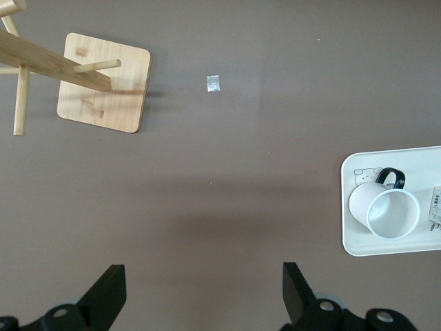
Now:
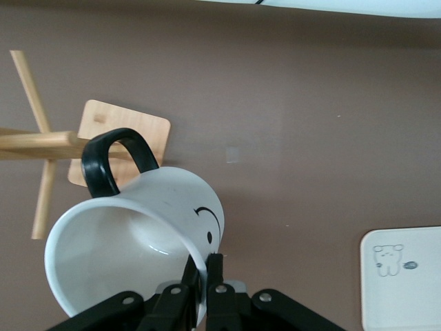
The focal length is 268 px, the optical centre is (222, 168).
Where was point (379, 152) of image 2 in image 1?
[360, 75]
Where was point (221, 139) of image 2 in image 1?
[201, 68]
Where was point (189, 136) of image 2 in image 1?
[170, 66]
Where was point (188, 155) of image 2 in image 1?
[170, 86]
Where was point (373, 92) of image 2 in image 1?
[354, 11]
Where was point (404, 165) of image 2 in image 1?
[386, 87]
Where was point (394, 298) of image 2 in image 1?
[373, 218]
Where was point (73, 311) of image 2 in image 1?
moved
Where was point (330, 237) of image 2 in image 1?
[311, 162]
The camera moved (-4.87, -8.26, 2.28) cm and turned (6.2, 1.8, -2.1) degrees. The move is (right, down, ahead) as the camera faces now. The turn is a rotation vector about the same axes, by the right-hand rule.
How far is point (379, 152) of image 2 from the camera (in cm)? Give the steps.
Same point in image 1: (360, 75)
Lens distortion: small
With the camera's turn undone = (360, 75) rotated by (-6.2, -1.8, 2.1) degrees = (348, 112)
Parallax in y = 112 − 152 = -40 px
Pixels from centre = 112 − 168 = -56 px
Depth = (focal length × move down − pixels from centre × move ahead) / parallax = (268 × (-8.26) − (-56) × 2.28) / (-40) = (-2213.68 − (-127.68)) / (-40) = -2086 / (-40) = 52.1 cm
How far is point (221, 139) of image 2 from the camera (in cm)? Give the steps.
Same point in image 1: (201, 68)
Lens distortion: small
With the camera's turn undone = (201, 68) rotated by (-6.2, -1.8, 2.1) degrees = (196, 99)
Parallax in y = 99 − 139 = -40 px
Pixels from centre = 99 − 168 = -69 px
Depth = (focal length × move down − pixels from centre × move ahead) / parallax = (268 × (-8.26) − (-69) × 2.28) / (-40) = (-2213.68 − (-157.32)) / (-40) = -2056.36 / (-40) = 51.4 cm
